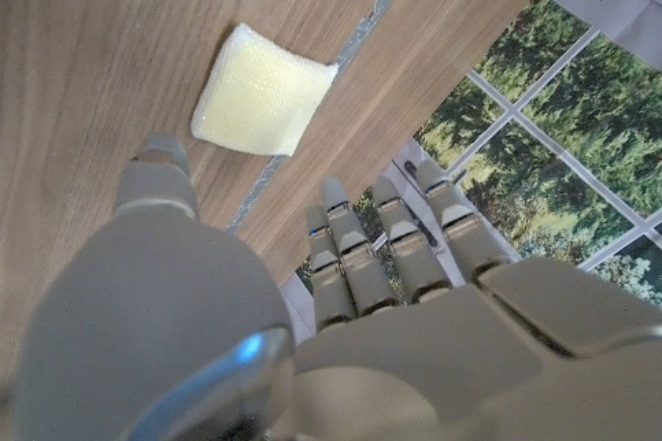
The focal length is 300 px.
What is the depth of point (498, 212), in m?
0.423
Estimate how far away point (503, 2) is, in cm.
36.1
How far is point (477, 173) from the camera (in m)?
0.436
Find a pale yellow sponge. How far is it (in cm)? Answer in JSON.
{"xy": [267, 85], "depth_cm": 21.4}
